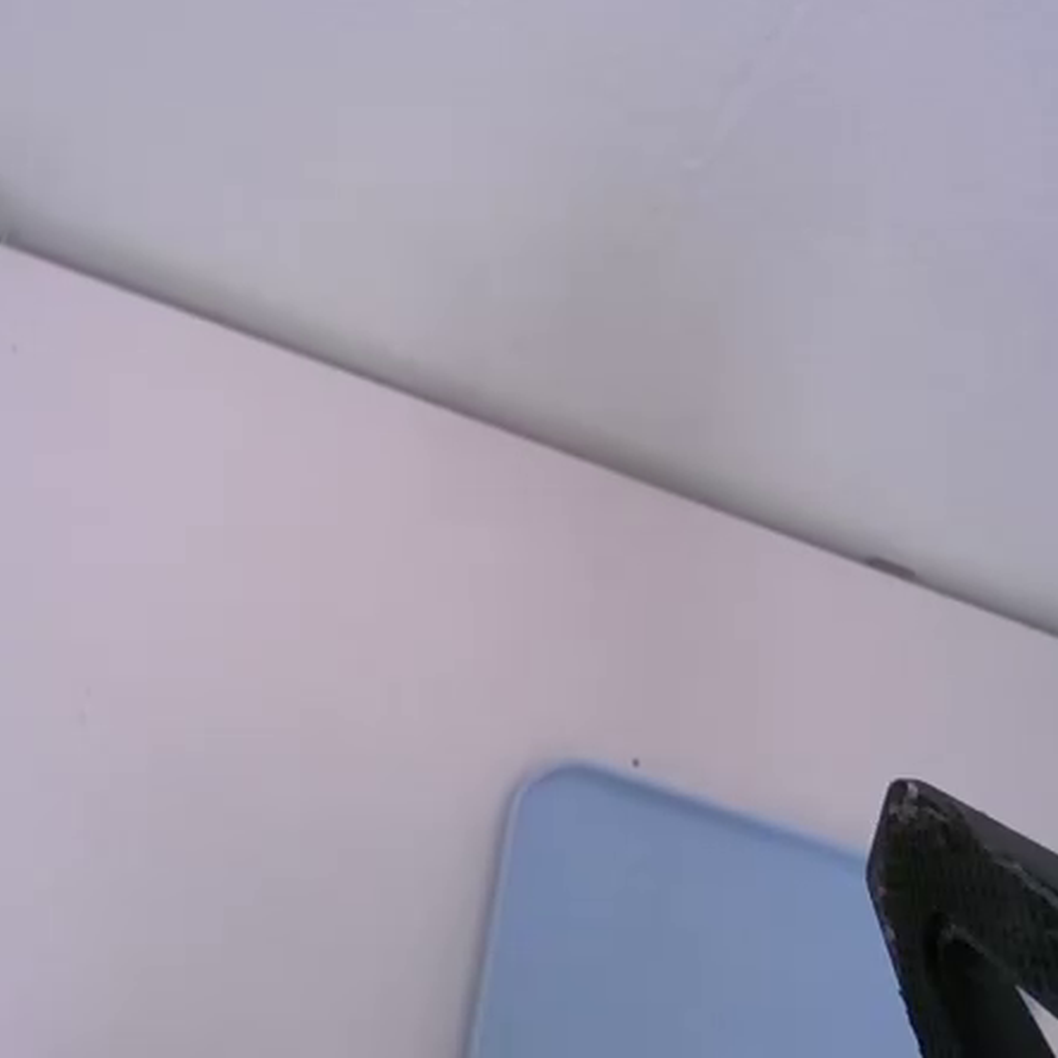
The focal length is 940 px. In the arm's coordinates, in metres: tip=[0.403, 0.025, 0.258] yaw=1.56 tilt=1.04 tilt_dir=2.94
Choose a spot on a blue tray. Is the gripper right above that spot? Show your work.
Blue tray: at (664, 926)
Where the gripper would land: (180, 1008)
Error right in the picture ≈ 0.202 m
Error up in the picture ≈ 0.033 m
Picture right, in the arm's axes = (cos(yaw), sin(yaw)) = (cos(1.56), sin(1.56)) = (0.011, 1.000)
Picture up, in the arm's axes = (-sin(yaw), cos(yaw)) = (-1.000, 0.011)
Move = error right * picture right + error up * picture up = 0.202 * (0.011, 1.000) + 0.033 * (-1.000, 0.011) = (-0.031, 0.202) m
New position = tip + move = (0.403, 0.025) + (-0.031, 0.202) = (0.372, 0.227) m
Length of the move = sqrt((-0.031)^2 + 0.202^2) = 0.204 m
Lined up (within 0.02 m)? 0.204 >= 0.02, so no
